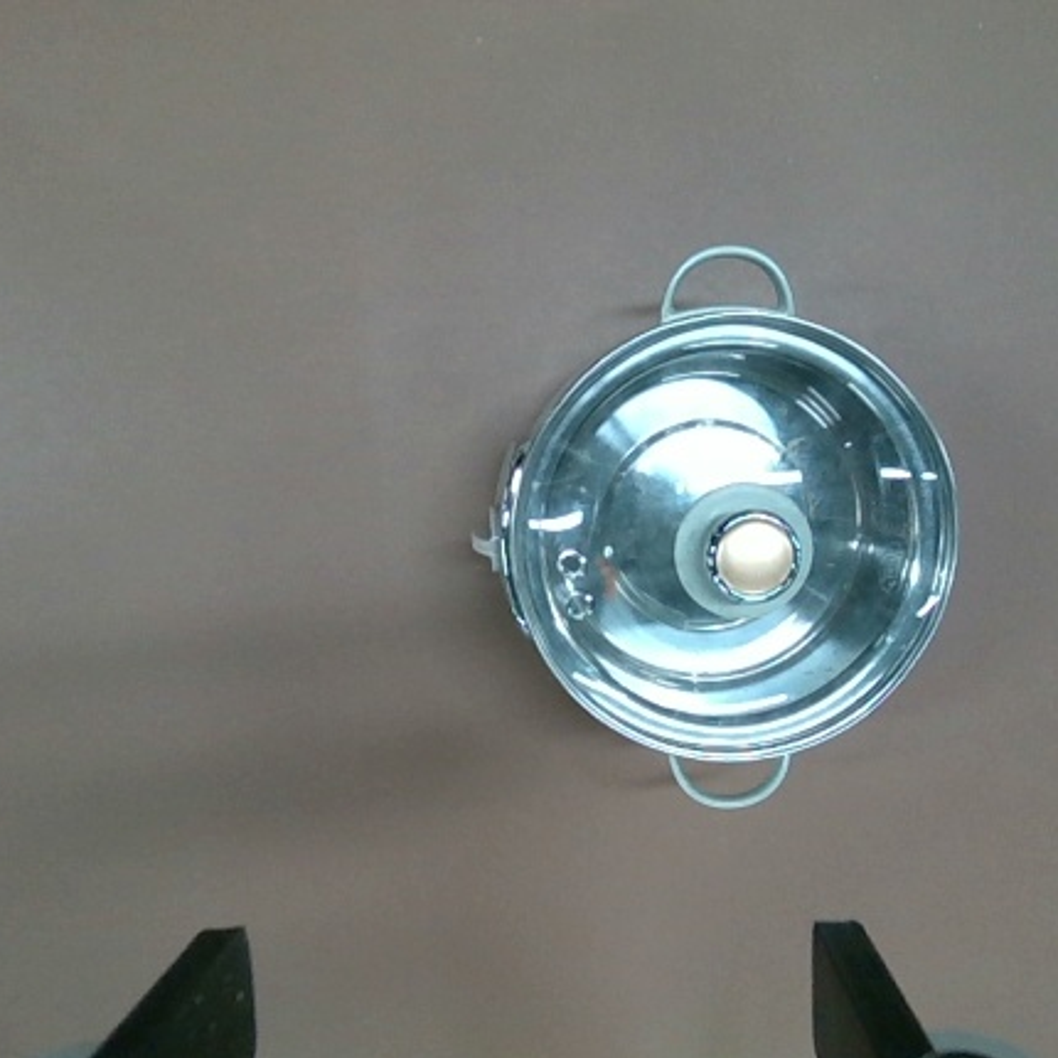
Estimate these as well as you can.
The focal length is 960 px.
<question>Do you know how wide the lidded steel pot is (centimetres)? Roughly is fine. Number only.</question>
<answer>24</answer>
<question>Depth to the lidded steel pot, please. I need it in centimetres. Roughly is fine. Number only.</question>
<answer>46</answer>
